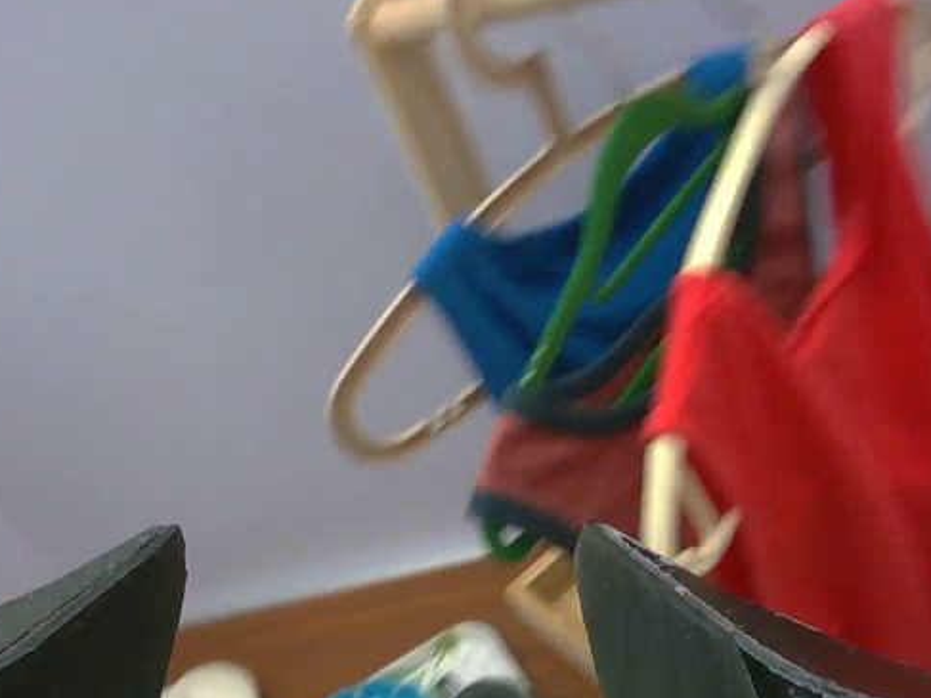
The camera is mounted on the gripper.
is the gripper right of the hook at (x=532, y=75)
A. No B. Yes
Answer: A
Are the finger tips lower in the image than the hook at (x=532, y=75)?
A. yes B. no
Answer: A
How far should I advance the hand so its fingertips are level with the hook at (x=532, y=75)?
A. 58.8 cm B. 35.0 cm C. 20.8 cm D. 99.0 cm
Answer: B
